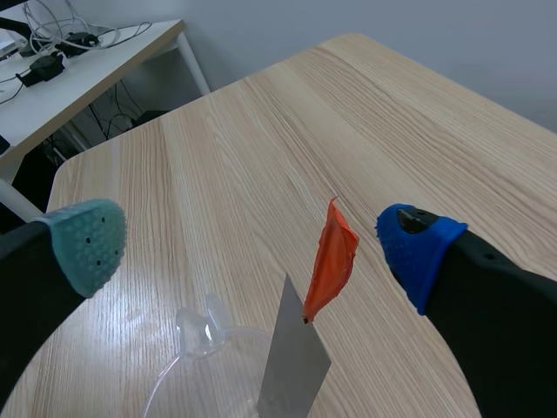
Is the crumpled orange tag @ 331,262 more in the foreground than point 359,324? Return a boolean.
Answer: True
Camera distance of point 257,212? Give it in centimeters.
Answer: 39.4 centimeters.
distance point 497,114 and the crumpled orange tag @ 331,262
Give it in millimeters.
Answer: 395 millimeters.
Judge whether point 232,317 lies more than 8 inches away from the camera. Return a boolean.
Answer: True
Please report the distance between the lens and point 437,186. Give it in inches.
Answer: 13.7 inches.
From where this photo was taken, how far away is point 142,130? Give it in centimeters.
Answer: 59.0 centimeters.
